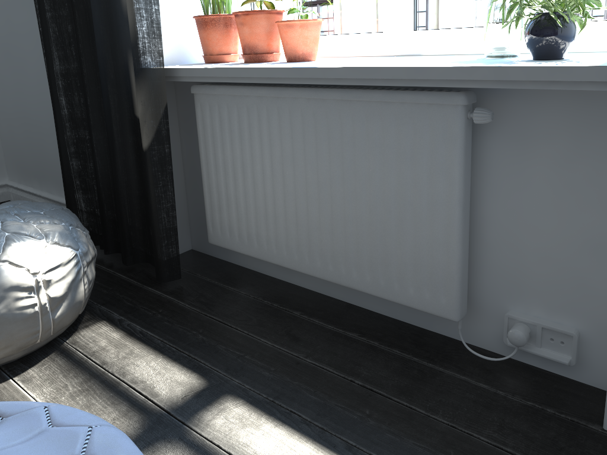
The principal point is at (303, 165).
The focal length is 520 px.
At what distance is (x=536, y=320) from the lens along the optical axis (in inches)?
50.8

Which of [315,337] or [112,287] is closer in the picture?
[315,337]

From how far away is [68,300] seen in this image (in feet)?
5.01

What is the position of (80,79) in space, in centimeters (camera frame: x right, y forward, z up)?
(-86, 200, 33)

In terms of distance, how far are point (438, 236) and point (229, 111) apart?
803 mm

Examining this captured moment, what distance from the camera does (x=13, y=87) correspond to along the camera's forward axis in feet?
9.01

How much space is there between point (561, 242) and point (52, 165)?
7.76 feet

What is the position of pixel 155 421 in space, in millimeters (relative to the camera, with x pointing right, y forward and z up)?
(-344, 1210, -594)

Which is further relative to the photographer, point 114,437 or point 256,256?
point 256,256

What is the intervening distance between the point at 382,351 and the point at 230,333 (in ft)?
1.48

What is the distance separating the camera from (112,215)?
2081 millimetres

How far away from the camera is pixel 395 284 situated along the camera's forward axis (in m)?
1.45

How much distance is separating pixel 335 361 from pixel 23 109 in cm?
220

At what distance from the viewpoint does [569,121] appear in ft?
3.81

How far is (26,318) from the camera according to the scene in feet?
4.62

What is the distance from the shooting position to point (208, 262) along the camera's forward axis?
207 cm

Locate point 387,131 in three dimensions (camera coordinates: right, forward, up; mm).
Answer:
(220, 1360, 87)

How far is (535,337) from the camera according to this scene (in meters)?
1.30

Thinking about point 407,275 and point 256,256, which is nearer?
point 407,275

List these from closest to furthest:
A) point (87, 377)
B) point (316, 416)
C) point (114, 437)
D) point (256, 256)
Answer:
point (114, 437), point (316, 416), point (87, 377), point (256, 256)

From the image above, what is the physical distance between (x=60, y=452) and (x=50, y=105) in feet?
7.16

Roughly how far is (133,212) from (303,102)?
33.9 inches

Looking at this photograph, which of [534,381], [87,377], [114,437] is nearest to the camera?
[114,437]
